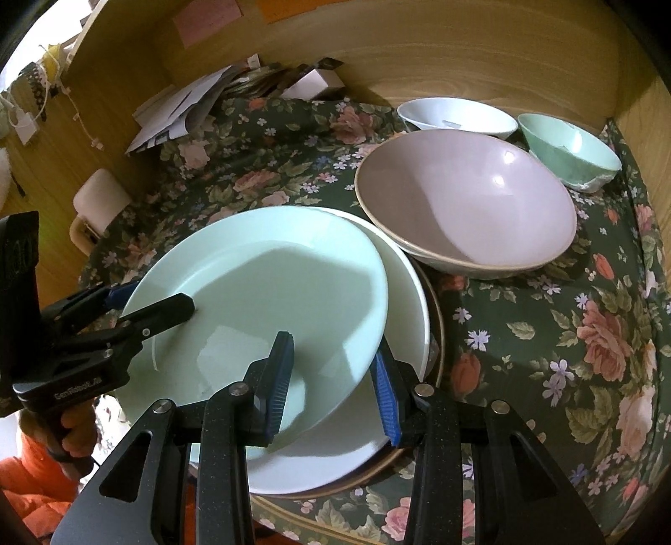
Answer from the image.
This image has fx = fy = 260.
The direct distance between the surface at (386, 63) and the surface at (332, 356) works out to 372mm.
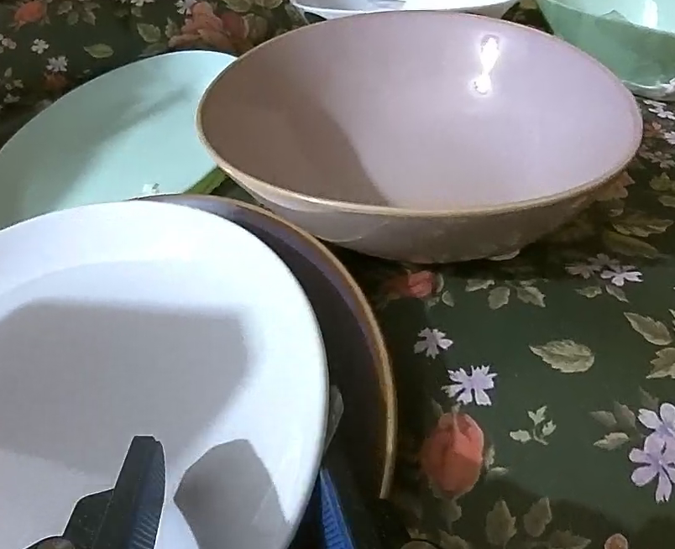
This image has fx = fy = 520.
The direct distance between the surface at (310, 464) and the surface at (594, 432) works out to 80mm.
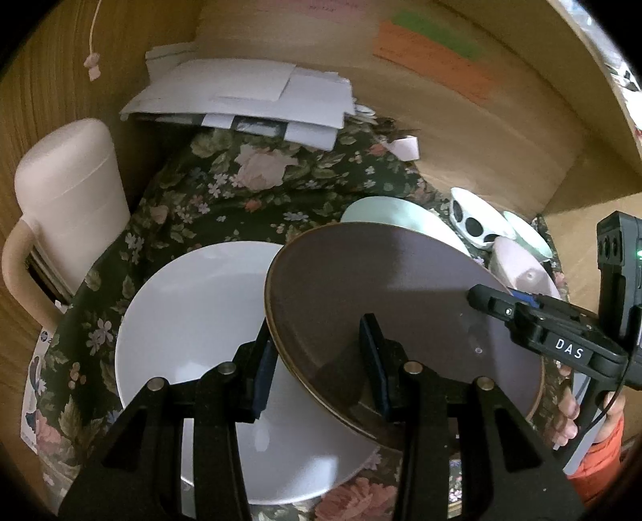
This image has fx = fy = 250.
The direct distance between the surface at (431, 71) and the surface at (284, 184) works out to 285mm.
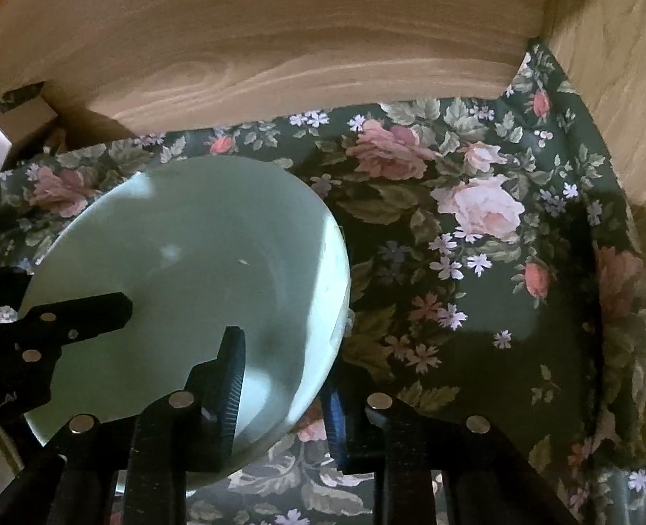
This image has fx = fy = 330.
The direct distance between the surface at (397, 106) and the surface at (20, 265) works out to 335mm.
